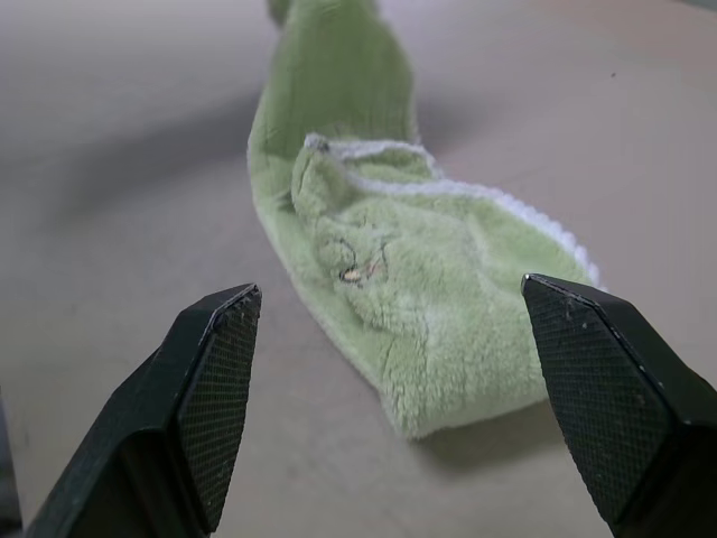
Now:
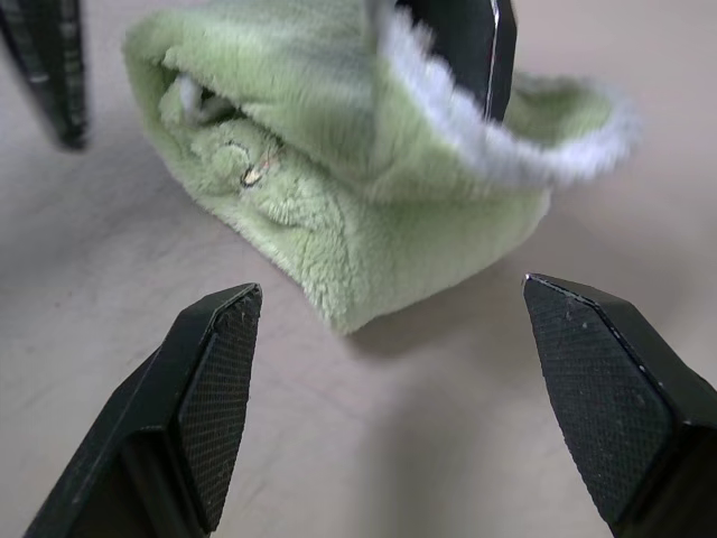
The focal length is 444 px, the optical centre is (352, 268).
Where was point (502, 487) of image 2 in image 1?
out of view
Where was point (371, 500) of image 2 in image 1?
out of view
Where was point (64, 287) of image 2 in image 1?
hidden
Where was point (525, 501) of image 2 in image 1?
out of view
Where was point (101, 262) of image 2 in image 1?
hidden
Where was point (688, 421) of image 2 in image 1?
on the gripper
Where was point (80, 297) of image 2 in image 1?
hidden
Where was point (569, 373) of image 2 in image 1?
on the gripper
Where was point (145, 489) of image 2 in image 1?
on the gripper
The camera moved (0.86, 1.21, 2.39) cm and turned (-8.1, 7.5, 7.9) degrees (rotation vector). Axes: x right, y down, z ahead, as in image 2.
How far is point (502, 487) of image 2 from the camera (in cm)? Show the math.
In image 1: out of view, so can't triangulate
Estimated depth ≈ 12.9 cm
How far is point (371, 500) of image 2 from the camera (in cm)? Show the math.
In image 1: out of view, so can't triangulate
Estimated depth ≈ 12.8 cm
